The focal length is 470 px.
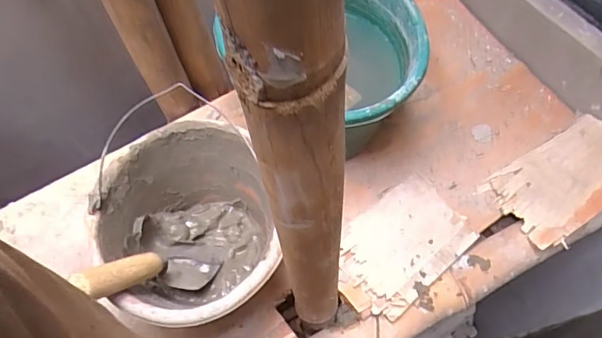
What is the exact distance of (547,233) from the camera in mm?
703

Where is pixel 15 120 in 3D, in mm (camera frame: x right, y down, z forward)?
(-605, -103, 1000)

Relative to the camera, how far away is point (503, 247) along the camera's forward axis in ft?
2.32

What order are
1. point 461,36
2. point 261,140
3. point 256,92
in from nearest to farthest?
point 256,92
point 261,140
point 461,36

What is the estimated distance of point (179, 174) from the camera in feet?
2.19

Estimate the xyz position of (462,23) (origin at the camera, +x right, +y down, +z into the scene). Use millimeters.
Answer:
(320, -287, 910)

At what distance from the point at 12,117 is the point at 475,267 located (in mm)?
954

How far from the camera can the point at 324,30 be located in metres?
0.18

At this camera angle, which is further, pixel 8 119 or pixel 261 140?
pixel 8 119

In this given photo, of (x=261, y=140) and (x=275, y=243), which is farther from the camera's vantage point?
(x=275, y=243)

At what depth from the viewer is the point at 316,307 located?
0.58m

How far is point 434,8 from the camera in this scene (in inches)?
36.14

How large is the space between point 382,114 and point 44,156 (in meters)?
0.82

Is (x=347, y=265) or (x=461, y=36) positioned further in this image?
(x=461, y=36)

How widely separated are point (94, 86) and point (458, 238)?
733 millimetres

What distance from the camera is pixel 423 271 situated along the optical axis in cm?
68.7

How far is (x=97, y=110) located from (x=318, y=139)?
84.8cm

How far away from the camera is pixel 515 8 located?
2.759ft

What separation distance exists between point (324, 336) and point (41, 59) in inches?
28.68

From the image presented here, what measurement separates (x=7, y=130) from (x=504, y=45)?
1049 millimetres

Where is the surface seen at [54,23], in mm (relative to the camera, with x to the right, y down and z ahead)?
(-431, -254, 821)

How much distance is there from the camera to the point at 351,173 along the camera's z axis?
77.7 centimetres

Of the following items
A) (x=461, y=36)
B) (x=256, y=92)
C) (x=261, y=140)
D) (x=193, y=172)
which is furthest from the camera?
(x=461, y=36)
